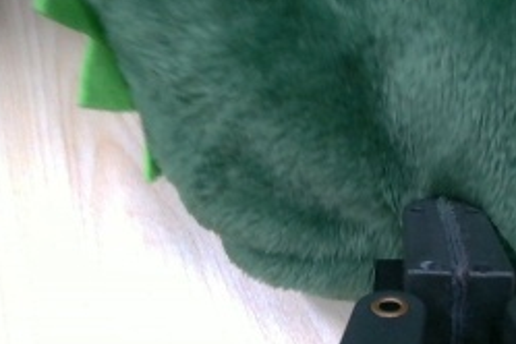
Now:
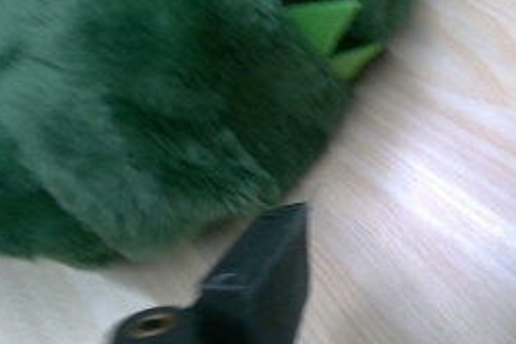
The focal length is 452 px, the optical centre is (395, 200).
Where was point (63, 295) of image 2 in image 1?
[280, 295]
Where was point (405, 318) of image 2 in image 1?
out of view
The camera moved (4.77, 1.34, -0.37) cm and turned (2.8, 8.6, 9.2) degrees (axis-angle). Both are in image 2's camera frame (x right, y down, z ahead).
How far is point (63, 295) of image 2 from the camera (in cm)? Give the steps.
Same point in image 1: (280, 295)
Lens distortion: small
Corrected for the turn = (280, 295) rotated by (-2.8, -8.6, -9.2) degrees = (223, 348)
Disparity in x = 223 − 63 = 160 px
Pixels from centre = 223 − 395 = -172 px
Depth = (focal length × move right − pixels from centre × move ahead) ÷ disparity = (452 × 4.77 − (-172) × (-0.37)) ÷ 160 = (2156.04 − 63.64) ÷ 160 = 2092.4 ÷ 160 = 13.1 cm
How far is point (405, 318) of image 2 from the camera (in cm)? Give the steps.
Same point in image 1: out of view, so can't triangulate
Estimated depth ≈ 11.7 cm
